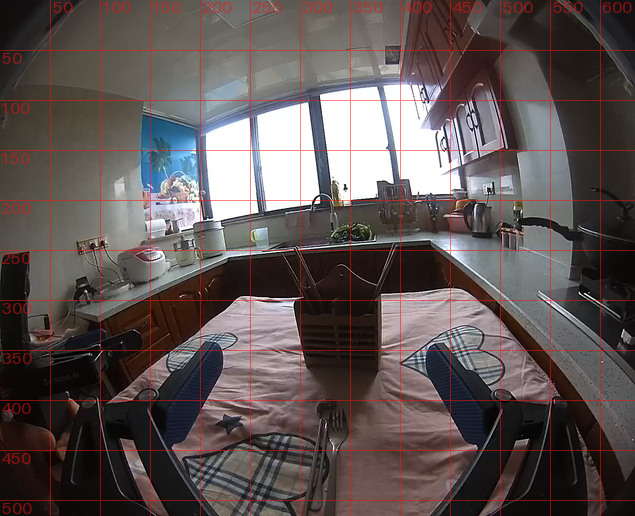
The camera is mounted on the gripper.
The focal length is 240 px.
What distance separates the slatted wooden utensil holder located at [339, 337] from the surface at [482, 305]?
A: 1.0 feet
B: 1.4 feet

B

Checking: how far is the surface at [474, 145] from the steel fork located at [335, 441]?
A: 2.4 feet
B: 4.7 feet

B

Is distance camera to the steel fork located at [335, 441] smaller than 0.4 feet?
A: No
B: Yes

A

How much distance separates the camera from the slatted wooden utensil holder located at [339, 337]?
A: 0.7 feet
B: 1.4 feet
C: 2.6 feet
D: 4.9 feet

B

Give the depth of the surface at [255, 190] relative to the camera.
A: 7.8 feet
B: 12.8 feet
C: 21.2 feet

A

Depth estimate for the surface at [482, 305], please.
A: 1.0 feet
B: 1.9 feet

B

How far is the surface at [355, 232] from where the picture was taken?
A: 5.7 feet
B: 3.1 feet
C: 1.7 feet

A

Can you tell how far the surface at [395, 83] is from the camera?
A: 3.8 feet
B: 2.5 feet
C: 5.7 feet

C

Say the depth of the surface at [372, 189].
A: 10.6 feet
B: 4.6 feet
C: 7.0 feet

C

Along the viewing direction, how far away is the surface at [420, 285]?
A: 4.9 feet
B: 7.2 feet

A

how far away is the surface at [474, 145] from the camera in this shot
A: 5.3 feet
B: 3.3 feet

B

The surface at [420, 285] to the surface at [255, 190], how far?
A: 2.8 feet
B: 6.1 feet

B

